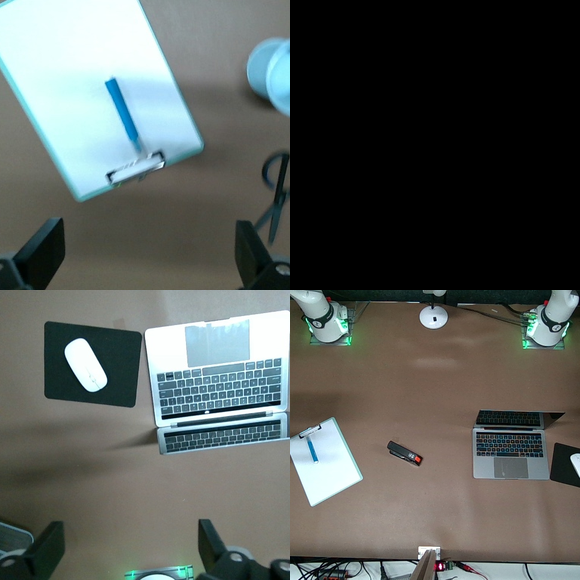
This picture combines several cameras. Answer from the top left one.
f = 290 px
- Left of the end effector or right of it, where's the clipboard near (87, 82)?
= left
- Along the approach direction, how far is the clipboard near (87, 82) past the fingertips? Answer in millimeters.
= 274
